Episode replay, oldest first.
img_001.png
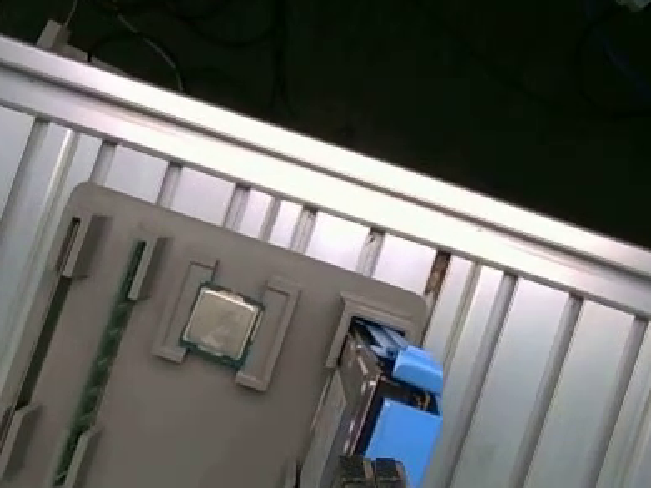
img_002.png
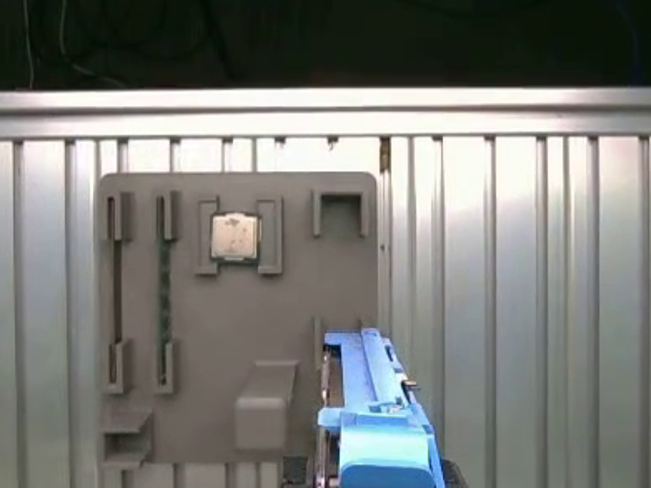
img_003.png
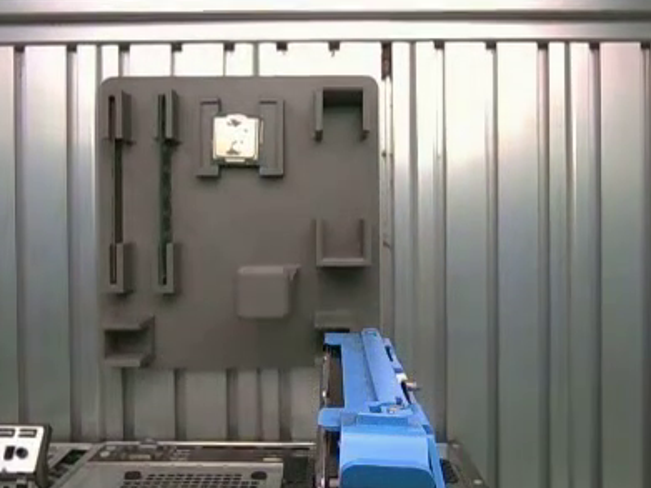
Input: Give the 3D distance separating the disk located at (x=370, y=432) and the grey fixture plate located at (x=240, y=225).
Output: A straight line from the disk located at (x=370, y=432) to the grey fixture plate located at (x=240, y=225) would be 36.9cm long.
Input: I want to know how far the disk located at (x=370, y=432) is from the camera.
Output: The depth of the disk located at (x=370, y=432) is 13.4cm.
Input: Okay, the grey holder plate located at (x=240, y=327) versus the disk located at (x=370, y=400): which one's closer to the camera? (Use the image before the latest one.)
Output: Of the grey holder plate located at (x=240, y=327) and the disk located at (x=370, y=400), the one in front from the camera's view is the disk.
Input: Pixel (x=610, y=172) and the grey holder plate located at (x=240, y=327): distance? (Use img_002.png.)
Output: The distance from pixel (x=610, y=172) to the grey holder plate located at (x=240, y=327) is 30.6cm.
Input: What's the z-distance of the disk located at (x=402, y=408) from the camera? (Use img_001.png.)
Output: As far as I can tell, the disk located at (x=402, y=408) is 21.3cm from the camera.
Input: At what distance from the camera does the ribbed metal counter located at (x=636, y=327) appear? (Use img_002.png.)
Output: From the lens, the ribbed metal counter located at (x=636, y=327) is about 50.5cm away.
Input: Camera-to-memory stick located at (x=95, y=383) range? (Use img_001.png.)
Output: The memory stick located at (x=95, y=383) is at a depth of 35.0cm.
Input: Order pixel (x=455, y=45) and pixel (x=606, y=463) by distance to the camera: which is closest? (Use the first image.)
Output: Between pixel (x=455, y=45) and pixel (x=606, y=463), the one that comes first in depth is pixel (x=606, y=463).
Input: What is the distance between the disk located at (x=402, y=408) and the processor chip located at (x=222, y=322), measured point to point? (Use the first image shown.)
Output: The real-world distance between the disk located at (x=402, y=408) and the processor chip located at (x=222, y=322) is approximately 16.1cm.
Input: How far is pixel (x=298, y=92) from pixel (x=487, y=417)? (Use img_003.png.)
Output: The distance from pixel (x=298, y=92) to pixel (x=487, y=417) is 28.5cm.
